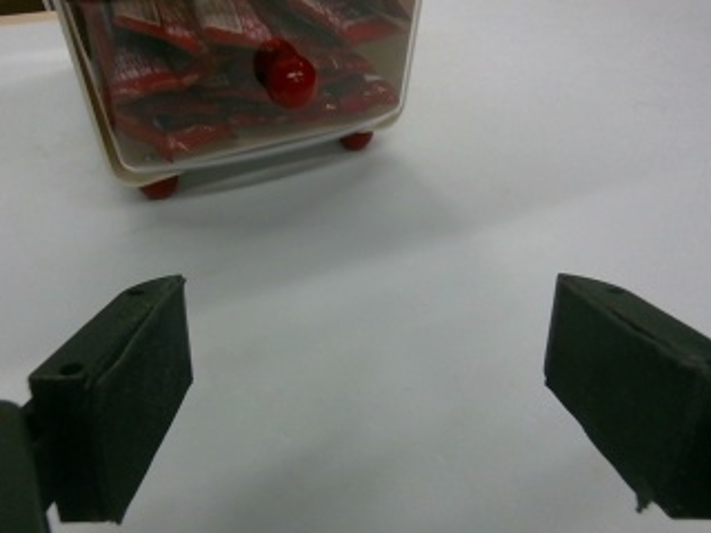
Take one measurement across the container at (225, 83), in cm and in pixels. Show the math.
True size ≈ 12.2 cm
Edge pixels: (87, 98), (405, 98)
Size in pixels = 405 - 87 = 318 px
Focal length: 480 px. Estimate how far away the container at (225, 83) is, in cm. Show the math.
Depth = focal length * true size / size in pixels = 480 * 12.2 / 318 = 18.4 cm
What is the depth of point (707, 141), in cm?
25.0
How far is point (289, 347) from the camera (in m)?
0.154
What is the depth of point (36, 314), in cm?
16.0
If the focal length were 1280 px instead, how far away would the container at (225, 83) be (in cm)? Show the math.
Depth = focal length * true size / size in pixels = 1280 * 12.2 / 318 = 49.1 cm
